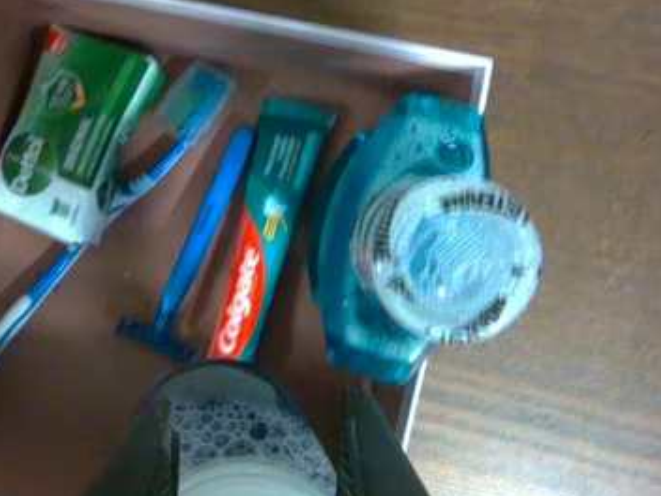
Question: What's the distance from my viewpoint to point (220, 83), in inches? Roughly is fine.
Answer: Maybe 11 inches.

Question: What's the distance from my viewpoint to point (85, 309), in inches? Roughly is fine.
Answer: Maybe 11 inches.

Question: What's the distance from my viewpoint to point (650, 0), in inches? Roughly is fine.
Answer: Maybe 12 inches.

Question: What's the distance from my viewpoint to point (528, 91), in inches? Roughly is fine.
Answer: Maybe 12 inches.

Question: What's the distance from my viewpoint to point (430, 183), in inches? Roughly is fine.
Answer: Maybe 5 inches.

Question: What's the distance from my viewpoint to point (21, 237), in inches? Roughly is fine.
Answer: Maybe 11 inches.

